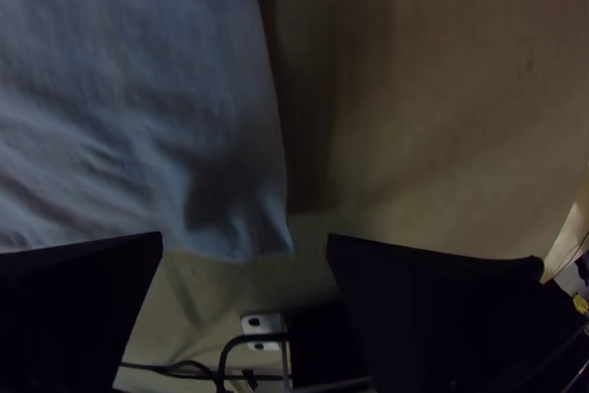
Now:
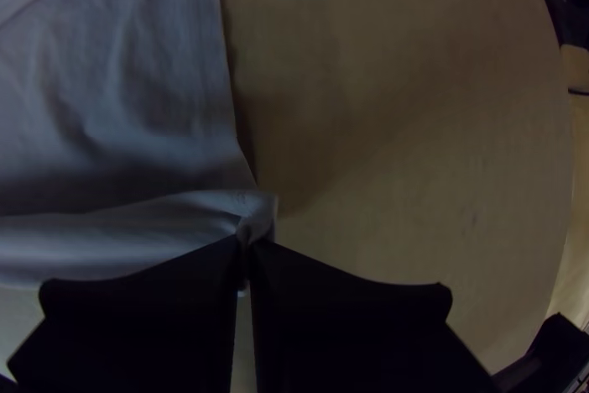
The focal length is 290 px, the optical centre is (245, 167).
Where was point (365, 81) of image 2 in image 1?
out of view
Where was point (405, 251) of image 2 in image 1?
[460, 72]
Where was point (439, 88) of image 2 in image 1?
out of view
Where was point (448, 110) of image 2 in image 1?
out of view
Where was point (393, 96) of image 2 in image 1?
out of view
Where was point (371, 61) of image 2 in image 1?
out of view
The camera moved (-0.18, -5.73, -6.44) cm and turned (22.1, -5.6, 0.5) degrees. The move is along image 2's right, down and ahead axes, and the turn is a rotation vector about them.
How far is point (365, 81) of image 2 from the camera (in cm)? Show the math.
Same point in image 1: out of view, so can't triangulate
Estimated depth ≈ 14.4 cm
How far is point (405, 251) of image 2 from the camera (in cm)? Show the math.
Same point in image 1: (460, 72)
Lens distortion: too large to triangulate
Estimated depth ≈ 15.4 cm
